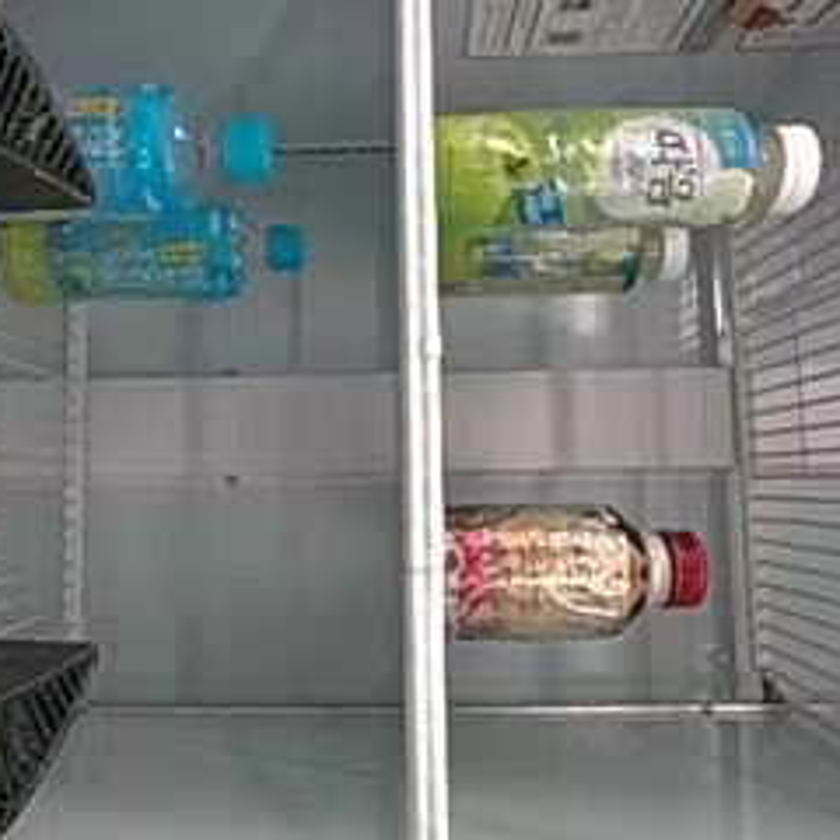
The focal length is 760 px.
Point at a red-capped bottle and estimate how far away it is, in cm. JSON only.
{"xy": [561, 572], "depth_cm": 34.7}
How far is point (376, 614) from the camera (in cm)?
65.0
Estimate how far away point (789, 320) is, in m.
0.617
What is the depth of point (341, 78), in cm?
53.6
